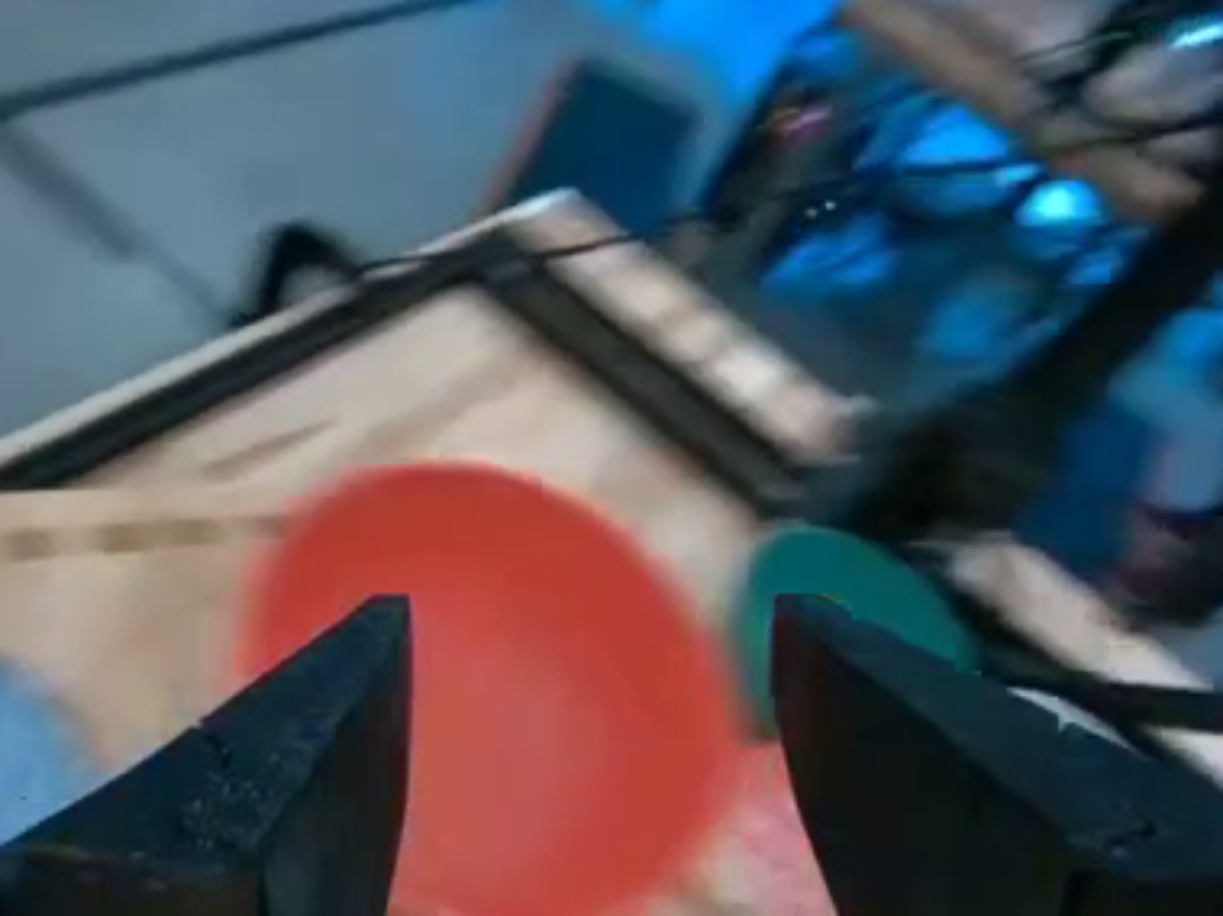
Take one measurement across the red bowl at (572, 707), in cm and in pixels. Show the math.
Physical size ≈ 14.9 cm
Opposite edges: (362, 474), (640, 912)
Apparent size = √((640 - 362)² + (912 - 474)²) = 519 px
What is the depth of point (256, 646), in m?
0.28
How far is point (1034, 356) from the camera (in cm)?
62.1
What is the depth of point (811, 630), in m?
0.10
